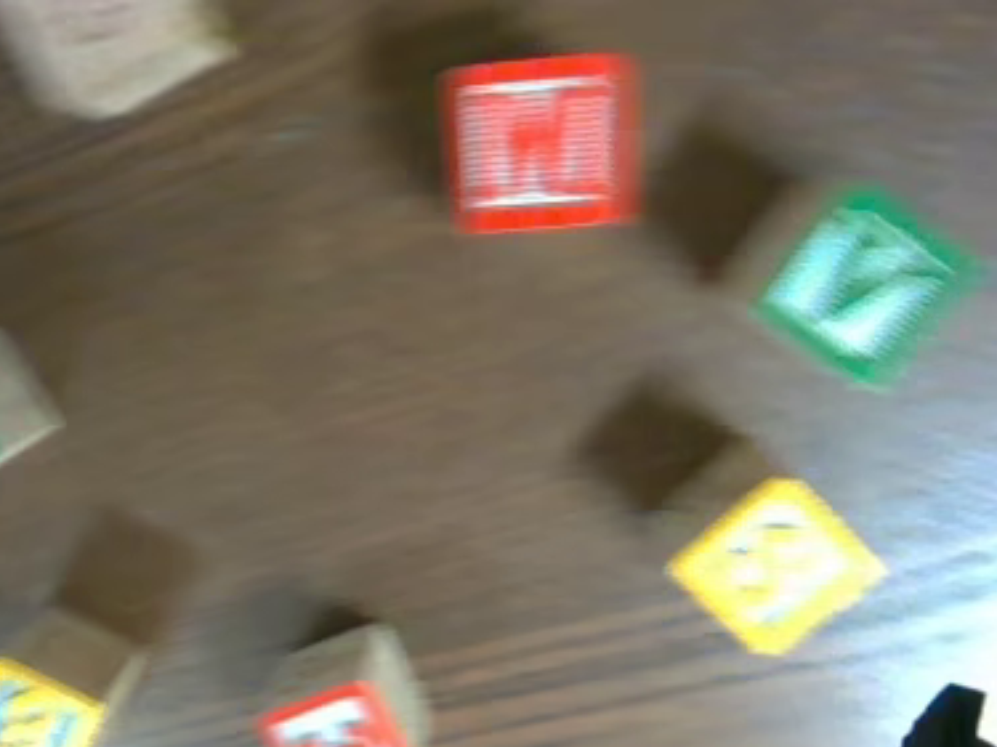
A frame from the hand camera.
Q1. In the image, to move the green-faced cube near 852,277 to the yellow block near 775,570, is the direction down or up?
A) down
B) up
A1. A

Q2. Is the yellow block near 775,570 narrower than 1.3 cm or not?
A) Yes
B) No
A2. B

Q3. For horizontal centring in the photo, must the yellow block near 775,570 travel left or right?
A) right
B) left
A3. B

Q4. Select right or left: which way should the green-faced cube near 852,277 move to be centred horizontally in this photo?
A) right
B) left
A4. B

